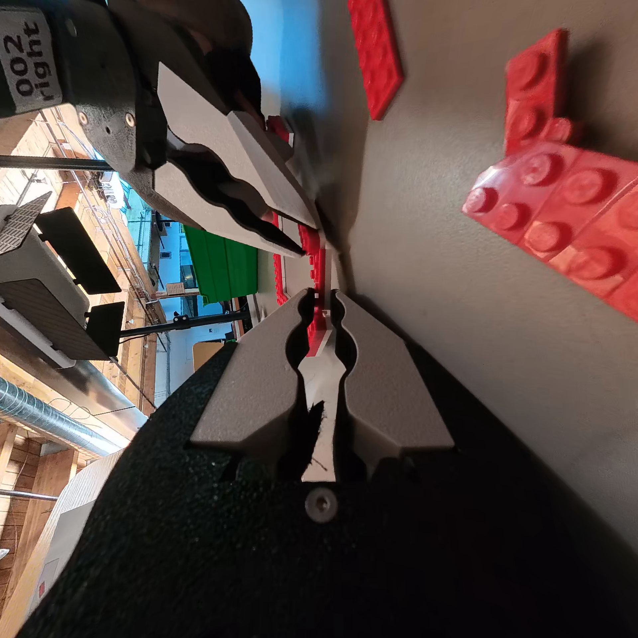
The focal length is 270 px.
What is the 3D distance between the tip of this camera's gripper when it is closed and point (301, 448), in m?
0.133

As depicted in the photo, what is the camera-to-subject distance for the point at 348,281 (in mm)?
141

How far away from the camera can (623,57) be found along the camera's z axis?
4.1 centimetres

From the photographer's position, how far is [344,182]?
132mm

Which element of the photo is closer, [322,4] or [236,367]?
[236,367]

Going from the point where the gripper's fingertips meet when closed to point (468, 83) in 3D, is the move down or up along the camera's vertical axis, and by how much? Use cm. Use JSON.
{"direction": "up", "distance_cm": 4.3}

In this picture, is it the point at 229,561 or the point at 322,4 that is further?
the point at 322,4

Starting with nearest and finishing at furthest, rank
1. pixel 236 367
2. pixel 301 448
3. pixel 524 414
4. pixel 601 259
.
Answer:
pixel 601 259
pixel 524 414
pixel 236 367
pixel 301 448

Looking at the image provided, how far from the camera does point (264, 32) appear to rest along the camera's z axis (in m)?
0.231

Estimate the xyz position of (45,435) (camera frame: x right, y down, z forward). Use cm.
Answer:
(-286.3, 121.7, 279.7)

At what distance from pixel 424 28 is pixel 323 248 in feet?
0.277

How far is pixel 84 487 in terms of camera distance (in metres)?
0.457

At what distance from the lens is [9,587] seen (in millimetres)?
2848

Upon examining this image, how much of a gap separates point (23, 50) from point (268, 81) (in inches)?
6.77

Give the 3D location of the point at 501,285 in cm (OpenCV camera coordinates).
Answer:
(4.4, -0.8, 6.5)

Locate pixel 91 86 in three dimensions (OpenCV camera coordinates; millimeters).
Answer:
(-121, -124, 143)

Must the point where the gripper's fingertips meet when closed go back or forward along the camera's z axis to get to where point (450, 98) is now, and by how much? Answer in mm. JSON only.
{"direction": "back", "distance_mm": 82}

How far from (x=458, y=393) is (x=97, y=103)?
225 millimetres

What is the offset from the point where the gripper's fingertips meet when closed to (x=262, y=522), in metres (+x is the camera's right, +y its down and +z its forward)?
(-0.010, 0.051, -0.105)

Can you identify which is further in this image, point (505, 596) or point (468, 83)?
point (468, 83)

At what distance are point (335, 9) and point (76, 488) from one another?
0.694m

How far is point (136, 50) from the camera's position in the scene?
126 mm

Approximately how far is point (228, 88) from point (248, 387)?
0.151 meters

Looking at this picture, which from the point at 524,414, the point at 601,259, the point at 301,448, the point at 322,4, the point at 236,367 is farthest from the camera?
the point at 301,448

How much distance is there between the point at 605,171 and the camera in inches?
1.51

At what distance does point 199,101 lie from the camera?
0.411 feet

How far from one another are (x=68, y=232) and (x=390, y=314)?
736mm
